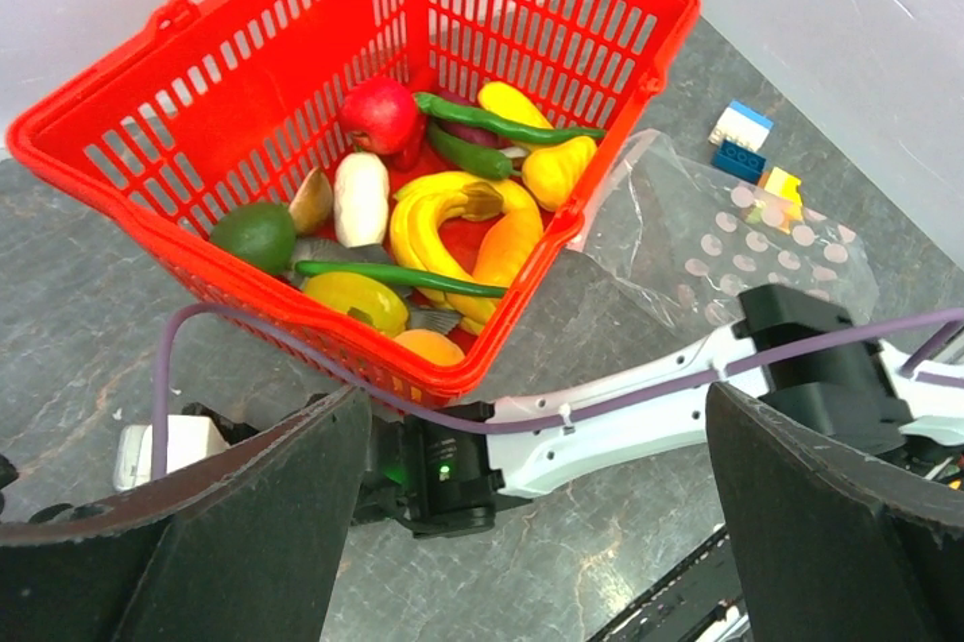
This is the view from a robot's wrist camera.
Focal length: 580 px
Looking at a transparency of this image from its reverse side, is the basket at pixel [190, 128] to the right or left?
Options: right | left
right
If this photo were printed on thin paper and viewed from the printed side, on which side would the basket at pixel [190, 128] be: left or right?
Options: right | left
left
